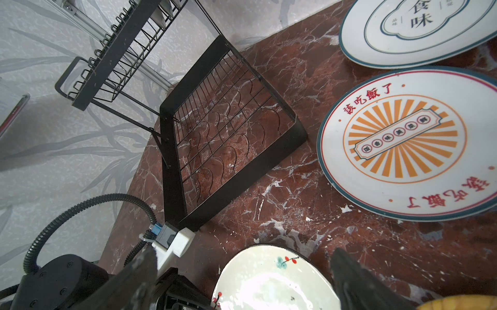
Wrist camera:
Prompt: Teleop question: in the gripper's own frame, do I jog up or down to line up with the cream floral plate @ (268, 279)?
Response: down

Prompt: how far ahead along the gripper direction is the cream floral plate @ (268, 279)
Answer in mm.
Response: 82 mm

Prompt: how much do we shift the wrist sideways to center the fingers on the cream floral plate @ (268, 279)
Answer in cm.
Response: right by 3.4 cm

